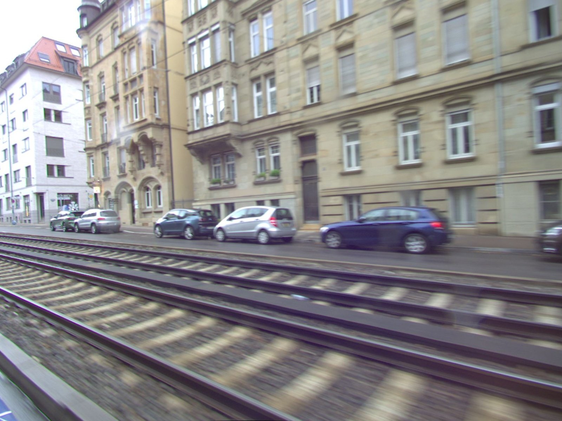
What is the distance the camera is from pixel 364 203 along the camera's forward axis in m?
16.6

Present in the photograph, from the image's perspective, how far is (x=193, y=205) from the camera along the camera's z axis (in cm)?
2738

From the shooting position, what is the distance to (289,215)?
15108 mm

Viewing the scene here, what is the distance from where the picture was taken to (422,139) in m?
15.1

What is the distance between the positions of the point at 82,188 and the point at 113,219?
2767 cm

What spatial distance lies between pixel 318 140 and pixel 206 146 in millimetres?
7526

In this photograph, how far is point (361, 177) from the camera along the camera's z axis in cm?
1668

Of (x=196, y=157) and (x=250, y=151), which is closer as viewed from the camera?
(x=250, y=151)

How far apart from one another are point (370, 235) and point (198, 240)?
9.51m

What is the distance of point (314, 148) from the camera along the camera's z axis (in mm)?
18611

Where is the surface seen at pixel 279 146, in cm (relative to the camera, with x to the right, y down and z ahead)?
(-13, -350, 1962)

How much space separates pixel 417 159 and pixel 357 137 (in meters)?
3.15

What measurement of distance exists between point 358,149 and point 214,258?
10.3m

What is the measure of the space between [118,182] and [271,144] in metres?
17.0

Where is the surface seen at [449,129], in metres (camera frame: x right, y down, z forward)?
(6.78, -3.19, 14.75)

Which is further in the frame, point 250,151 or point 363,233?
point 250,151

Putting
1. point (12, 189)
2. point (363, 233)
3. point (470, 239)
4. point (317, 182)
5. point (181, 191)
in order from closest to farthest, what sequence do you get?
point (363, 233) < point (470, 239) < point (317, 182) < point (181, 191) < point (12, 189)

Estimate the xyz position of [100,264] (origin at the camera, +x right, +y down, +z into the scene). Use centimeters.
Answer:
(-502, 148, 942)

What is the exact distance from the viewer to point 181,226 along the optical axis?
17420 millimetres

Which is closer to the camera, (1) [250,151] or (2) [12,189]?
(1) [250,151]

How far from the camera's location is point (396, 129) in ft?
51.7

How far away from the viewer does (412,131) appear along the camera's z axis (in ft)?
52.0

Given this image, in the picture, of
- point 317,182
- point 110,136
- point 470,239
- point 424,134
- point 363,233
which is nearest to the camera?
point 363,233
